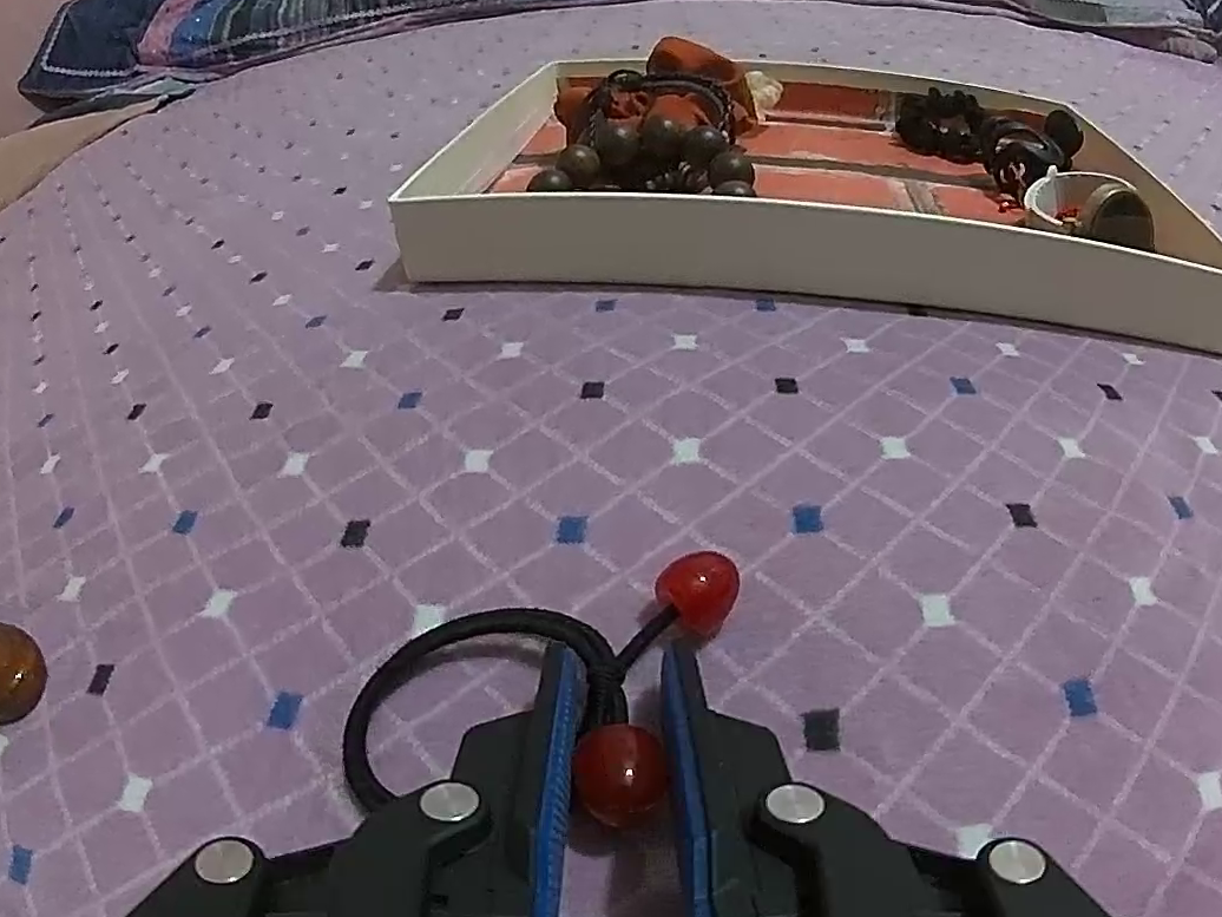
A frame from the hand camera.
Input: Which half of the picture would contain the part of the white tray near [1189, 290], left or right, after a flip that keeps the top and bottom edges where they are?
Output: Left
Input: Suppose the white tray near [1189, 290] gets bumped rightward in the photo. Does that move it toward the centre?
Output: No
